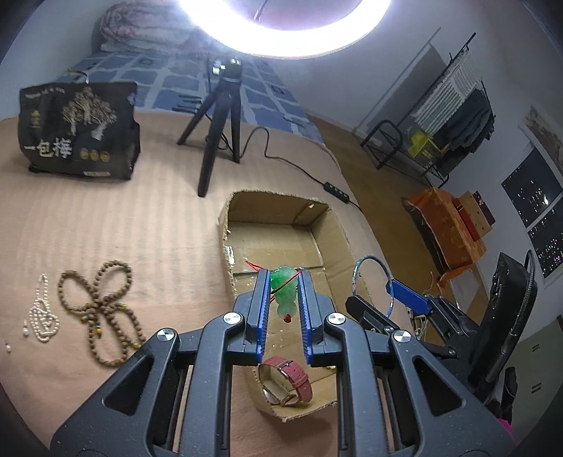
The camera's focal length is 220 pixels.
For point (181, 245) versus the clothes rack @ (454, 116), closer to the camera is point (181, 245).
Seen from the camera, point (441, 212) lies at a depth of 127 cm.
Comparing point (355, 119) and point (369, 174), the smaller distance from the camera belongs to point (369, 174).
Point (436, 192) appears at a camera distance of 131 cm.
Measured in 3D, the distance from the clothes rack @ (454, 116) to point (441, 212) is 114 cm.
The actual distance between point (355, 119) and point (436, 192) is close to 105 cm.
